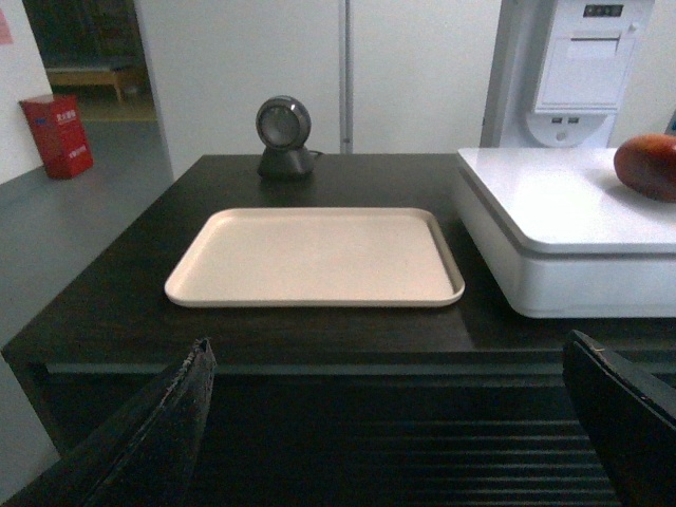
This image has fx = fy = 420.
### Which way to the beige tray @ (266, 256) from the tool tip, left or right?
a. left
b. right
a

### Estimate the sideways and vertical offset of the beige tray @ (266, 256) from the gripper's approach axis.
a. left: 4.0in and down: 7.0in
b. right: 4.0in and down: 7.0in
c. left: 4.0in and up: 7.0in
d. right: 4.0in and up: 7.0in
a

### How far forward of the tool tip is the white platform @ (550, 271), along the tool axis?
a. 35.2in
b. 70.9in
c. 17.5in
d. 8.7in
d

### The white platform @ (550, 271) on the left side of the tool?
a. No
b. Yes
a

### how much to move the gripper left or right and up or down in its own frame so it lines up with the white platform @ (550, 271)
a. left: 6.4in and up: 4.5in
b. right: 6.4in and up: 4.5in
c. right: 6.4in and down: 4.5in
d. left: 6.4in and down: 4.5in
c

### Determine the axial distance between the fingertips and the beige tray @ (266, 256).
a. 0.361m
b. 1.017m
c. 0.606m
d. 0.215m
a

